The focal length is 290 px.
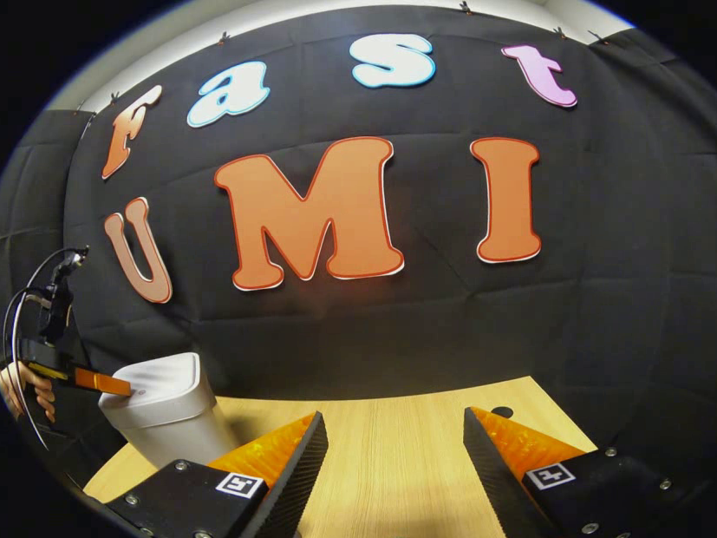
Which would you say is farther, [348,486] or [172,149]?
[172,149]

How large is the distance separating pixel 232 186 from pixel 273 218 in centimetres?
12.9

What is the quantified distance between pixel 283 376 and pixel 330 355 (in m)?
0.16

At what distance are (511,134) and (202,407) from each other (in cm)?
82.0

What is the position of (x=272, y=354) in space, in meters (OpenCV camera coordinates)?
(-0.217, 0.235, 0.643)

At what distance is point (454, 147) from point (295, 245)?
401mm

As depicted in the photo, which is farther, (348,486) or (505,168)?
(505,168)

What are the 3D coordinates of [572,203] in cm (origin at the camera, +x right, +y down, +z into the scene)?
(49.0, -18.8, 49.8)

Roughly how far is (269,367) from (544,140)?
0.92 meters

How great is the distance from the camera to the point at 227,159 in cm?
54.3

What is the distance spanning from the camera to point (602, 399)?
0.53 metres

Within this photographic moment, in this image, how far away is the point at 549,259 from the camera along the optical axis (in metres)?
0.53

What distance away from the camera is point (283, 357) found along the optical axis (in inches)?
25.32

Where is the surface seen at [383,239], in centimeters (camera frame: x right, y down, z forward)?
(4.9, -6.6, 55.2)

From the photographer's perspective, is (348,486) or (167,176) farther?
(167,176)

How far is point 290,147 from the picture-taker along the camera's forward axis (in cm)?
52.6

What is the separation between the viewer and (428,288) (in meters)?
0.57

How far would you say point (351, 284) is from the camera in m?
0.58

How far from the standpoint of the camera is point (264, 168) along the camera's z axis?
53.6 centimetres

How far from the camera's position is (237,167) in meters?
0.54

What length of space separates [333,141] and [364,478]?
74.1 cm
